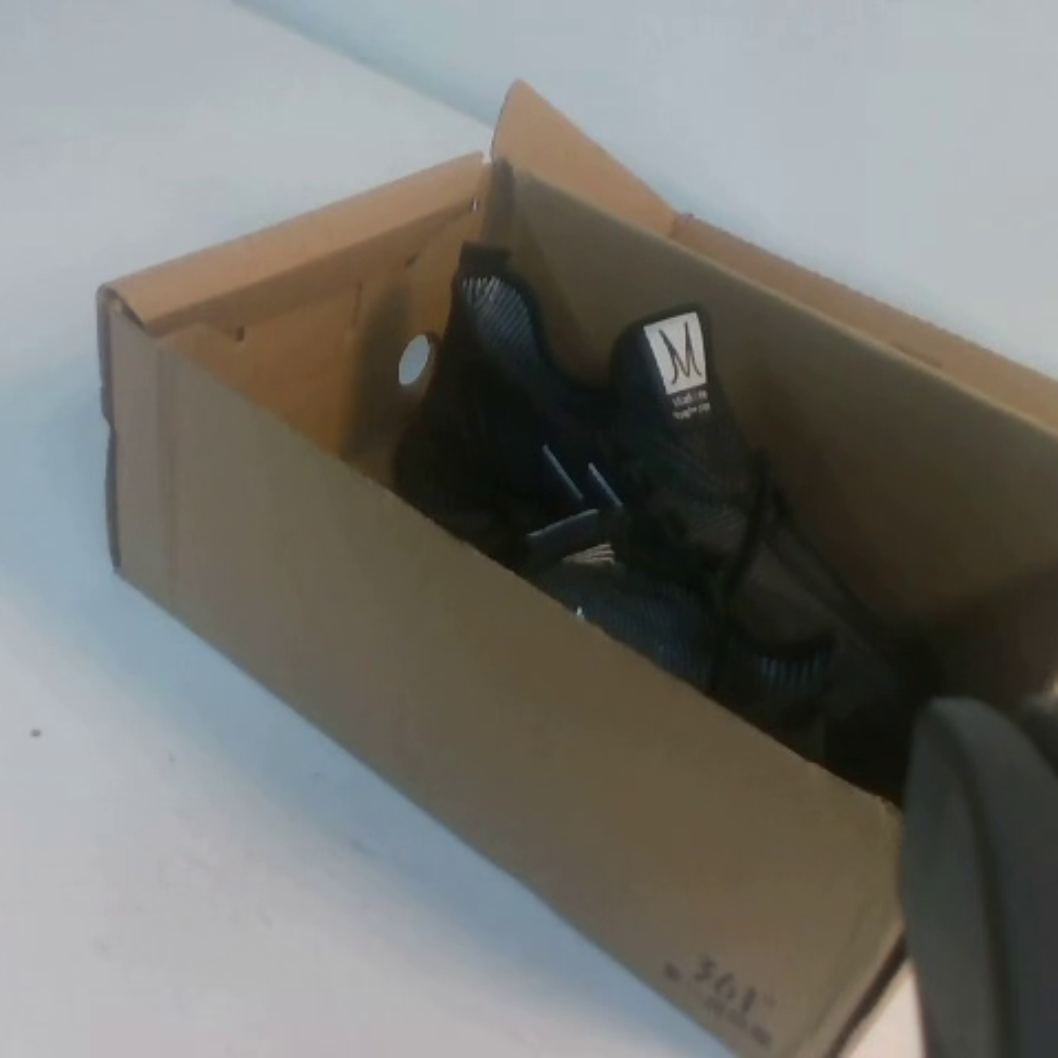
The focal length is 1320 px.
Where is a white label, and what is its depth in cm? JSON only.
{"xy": [677, 340], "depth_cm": 49.8}
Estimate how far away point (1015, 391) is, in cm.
67.6
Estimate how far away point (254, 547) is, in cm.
45.8
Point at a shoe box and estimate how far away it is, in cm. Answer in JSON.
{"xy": [1010, 519], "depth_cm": 50.2}
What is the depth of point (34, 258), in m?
0.69
